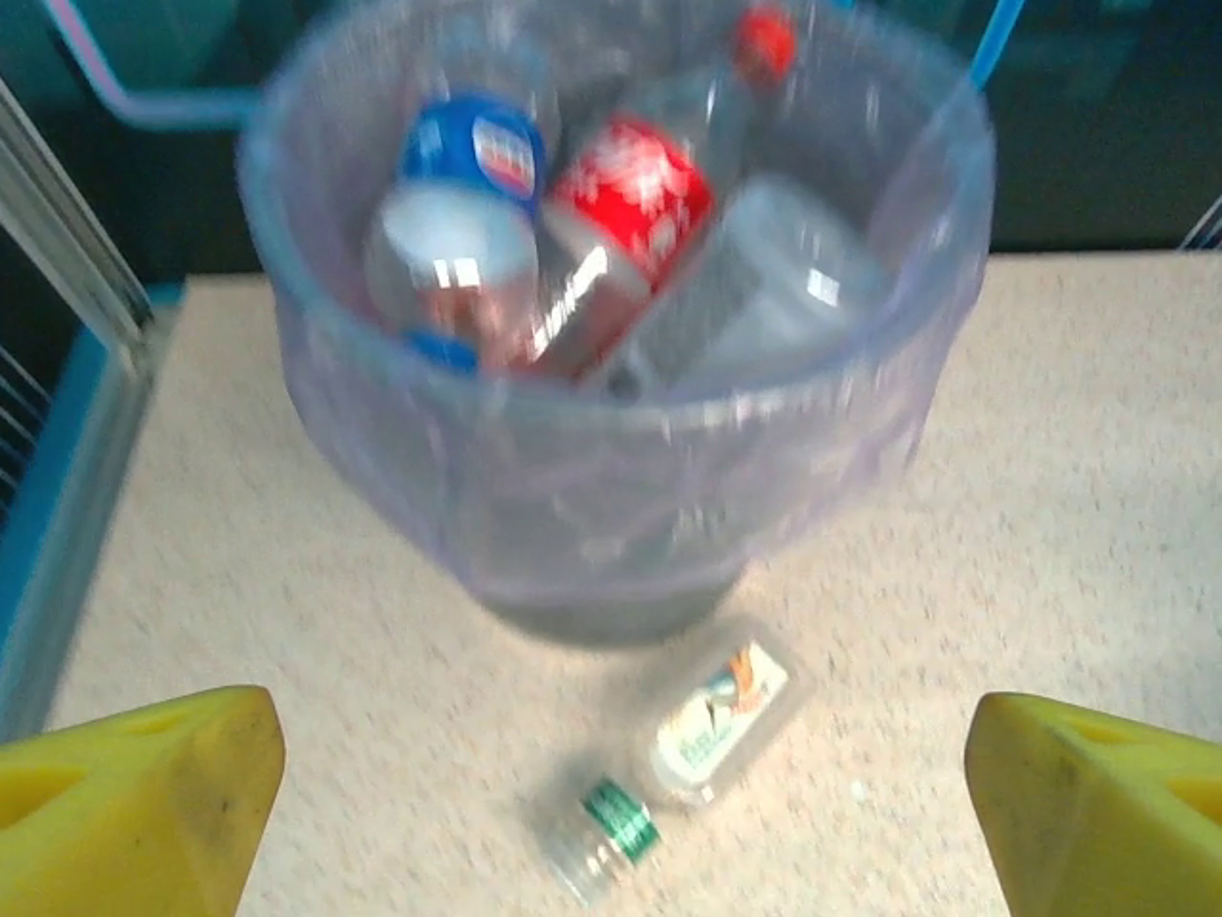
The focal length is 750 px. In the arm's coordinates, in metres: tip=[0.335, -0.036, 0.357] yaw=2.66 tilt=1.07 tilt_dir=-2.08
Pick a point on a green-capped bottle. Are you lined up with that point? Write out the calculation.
Green-capped bottle: pixel (692, 755)
Spot straight below the gripper: (585, 894)
Offset right in the picture: about 0.050 m
Offset up in the picture: about 0.059 m
Picture right, in the arm's axes = (cos(yaw), sin(yaw)) = (cos(2.66), sin(2.66)) = (-0.886, 0.463)
Picture up, in the arm's axes = (-sin(yaw), cos(yaw)) = (-0.463, -0.886)
Move = offset right * picture right + offset up * picture up = 0.050 * (-0.886, 0.463) + 0.059 * (-0.463, -0.886) = (-0.072, -0.029) m
New position = tip + move = (0.335, -0.036) + (-0.072, -0.029) = (0.263, -0.065) m
Distance to move = sqrt((-0.072)^2 + (-0.029)^2) = 0.078 m
Lined up (within 0.02 m)? 0.078 >= 0.02, so no
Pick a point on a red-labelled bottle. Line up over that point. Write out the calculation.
Red-labelled bottle: pixel (621, 201)
Spot straight below the gripper: (585, 894)
Offset right in the picture: about 0.004 m
Offset up in the picture: about 0.222 m
Picture right, in the arm's axes = (cos(yaw), sin(yaw)) = (cos(2.66), sin(2.66)) = (-0.886, 0.463)
Picture up, in the arm's axes = (-sin(yaw), cos(yaw)) = (-0.463, -0.886)
Move = offset right * picture right + offset up * picture up = 0.004 * (-0.886, 0.463) + 0.222 * (-0.463, -0.886) = (-0.106, -0.195) m
New position = tip + move = (0.335, -0.036) + (-0.106, -0.195) = (0.229, -0.231) m
Distance to move = sqrt((-0.106)^2 + (-0.195)^2) = 0.222 m
Lined up already (within 0.02 m)? 0.222 >= 0.02, so no
